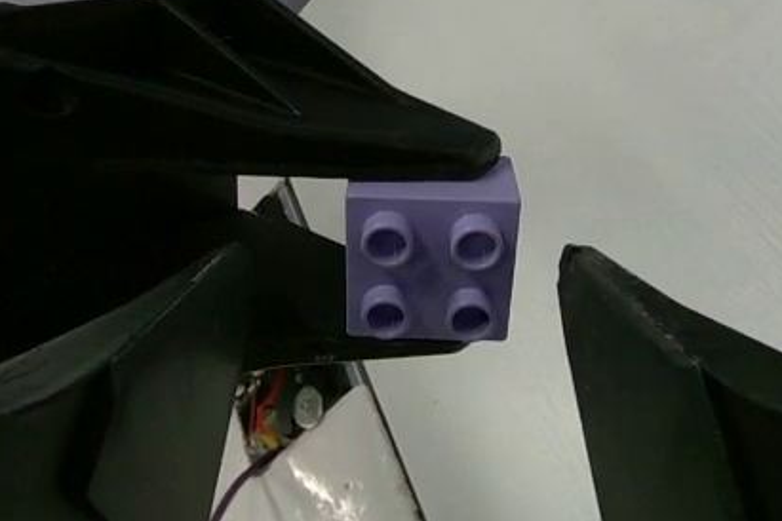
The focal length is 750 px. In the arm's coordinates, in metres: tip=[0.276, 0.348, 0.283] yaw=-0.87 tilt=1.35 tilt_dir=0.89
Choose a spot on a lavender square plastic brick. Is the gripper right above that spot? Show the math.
Lavender square plastic brick: at (434, 257)
Spot straight below the gripper: (402, 259)
Offset right in the picture ≈ 0.011 m
Offset up in the picture ≈ -0.003 m
Picture right, in the arm's axes = (cos(yaw), sin(yaw)) = (cos(-0.87), sin(-0.87)) = (0.645, -0.764)
Picture up, in the arm's axes = (-sin(yaw), cos(yaw)) = (0.764, 0.645)
Move = offset right · picture right + offset up · picture up = 0.011 · (0.645, -0.764) + (-0.003) · (0.764, 0.645) = (0.005, -0.010) m
Goal = tip + move = (0.276, 0.348) + (0.005, -0.010) = (0.281, 0.338) m
Length of the move = √(0.005² + (-0.010)²) = 0.011 m
Lined up (within 0.02 m)? 0.011 < 0.02, so yes
